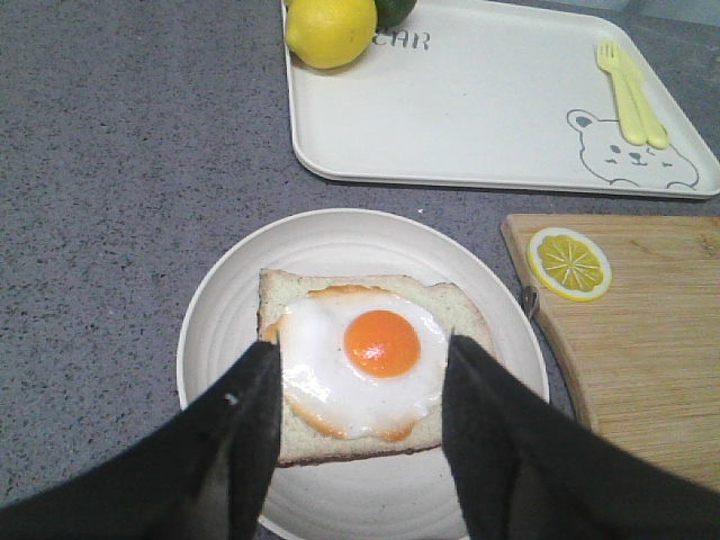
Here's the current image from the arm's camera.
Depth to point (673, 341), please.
365 mm.

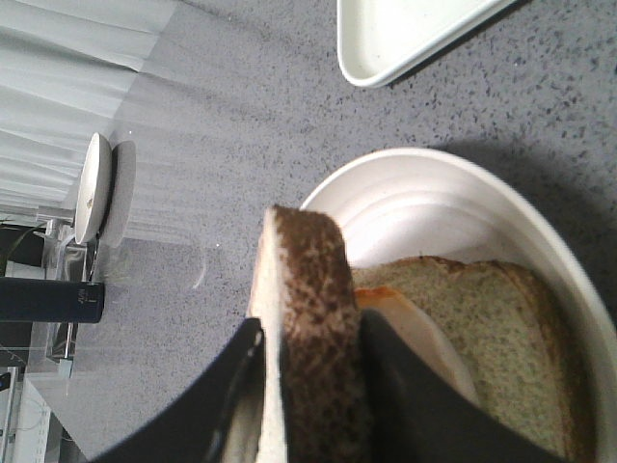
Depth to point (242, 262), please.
343 mm.

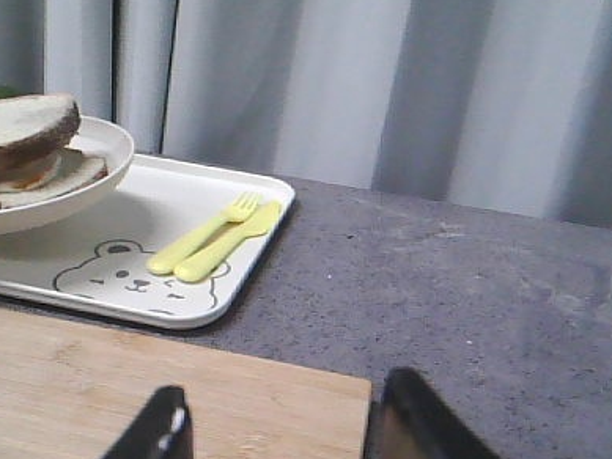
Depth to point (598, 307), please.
594 mm.

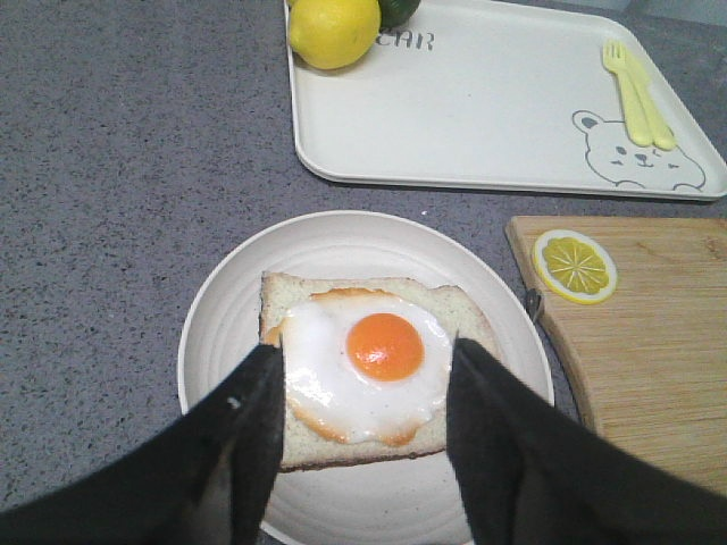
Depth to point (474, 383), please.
100 mm.

